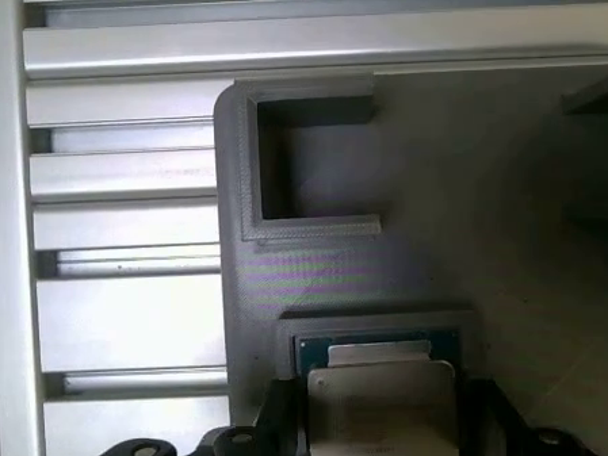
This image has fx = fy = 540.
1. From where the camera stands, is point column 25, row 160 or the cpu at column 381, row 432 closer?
cpu at column 381, row 432
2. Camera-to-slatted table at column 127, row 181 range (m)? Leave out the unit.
0.173
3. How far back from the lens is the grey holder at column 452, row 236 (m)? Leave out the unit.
0.158
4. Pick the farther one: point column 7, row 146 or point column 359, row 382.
point column 7, row 146
